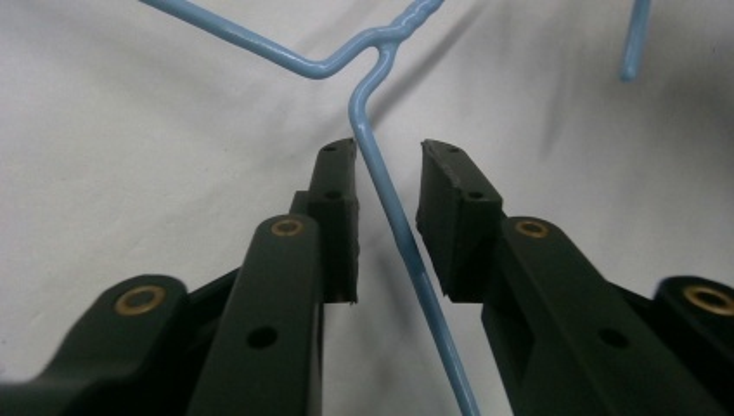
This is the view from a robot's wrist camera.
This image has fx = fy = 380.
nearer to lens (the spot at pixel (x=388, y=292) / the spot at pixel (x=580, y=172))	the spot at pixel (x=388, y=292)
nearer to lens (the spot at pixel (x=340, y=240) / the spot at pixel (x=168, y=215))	the spot at pixel (x=340, y=240)
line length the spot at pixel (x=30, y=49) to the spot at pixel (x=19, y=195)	1.5 inches
